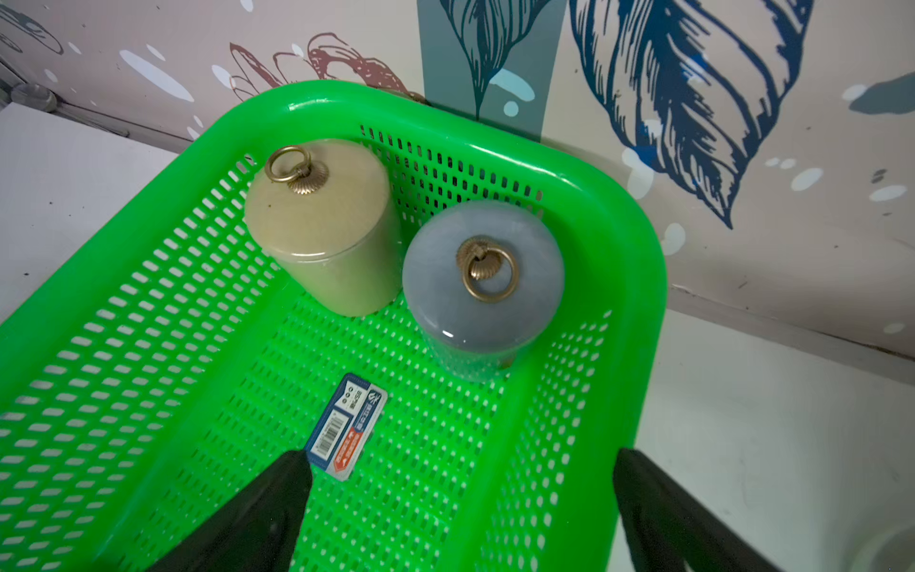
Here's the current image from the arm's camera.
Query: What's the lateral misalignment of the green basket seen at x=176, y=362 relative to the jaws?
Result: Left: 177 mm
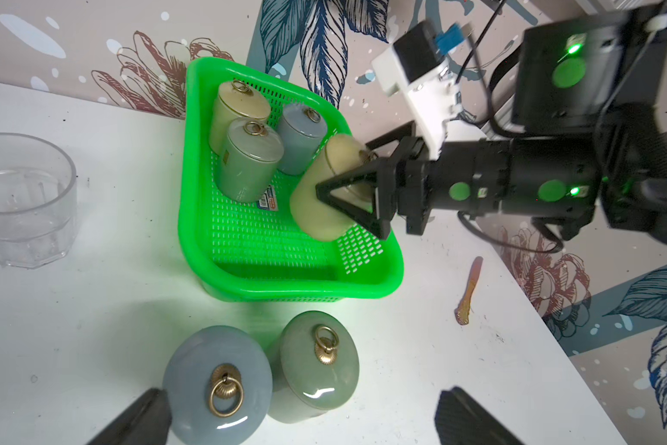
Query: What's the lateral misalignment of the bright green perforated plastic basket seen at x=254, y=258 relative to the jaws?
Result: Left: 67 mm
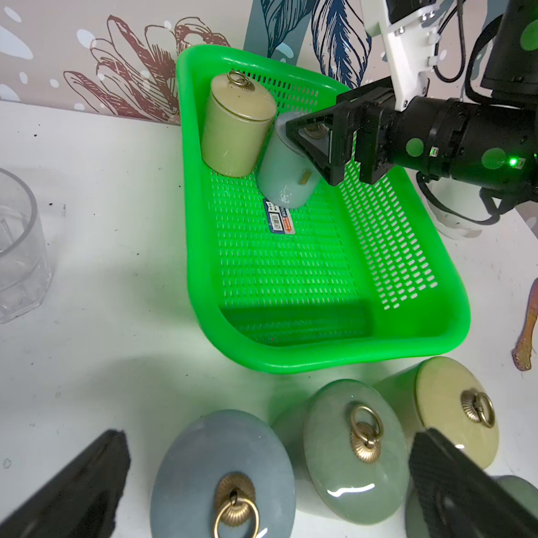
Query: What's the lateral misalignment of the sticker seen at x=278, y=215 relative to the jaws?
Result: Right: 9 mm
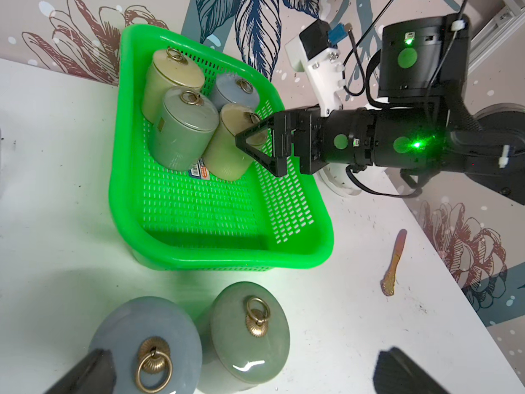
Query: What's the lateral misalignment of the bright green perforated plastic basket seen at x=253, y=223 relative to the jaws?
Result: Right: 10 mm
